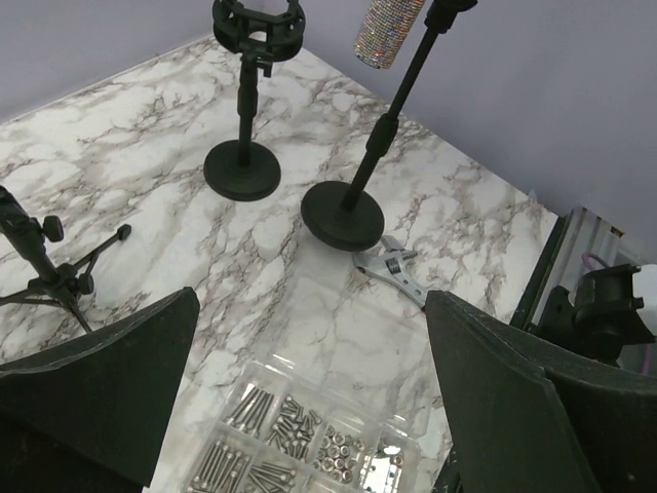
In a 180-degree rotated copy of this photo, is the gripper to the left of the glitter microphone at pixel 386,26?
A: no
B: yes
A
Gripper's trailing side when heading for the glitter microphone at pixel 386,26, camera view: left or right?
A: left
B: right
A
